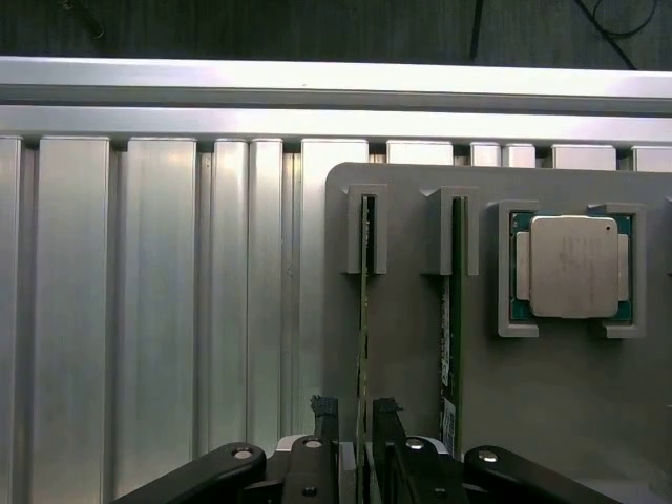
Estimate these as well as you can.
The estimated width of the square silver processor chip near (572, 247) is 3.8 centimeters.
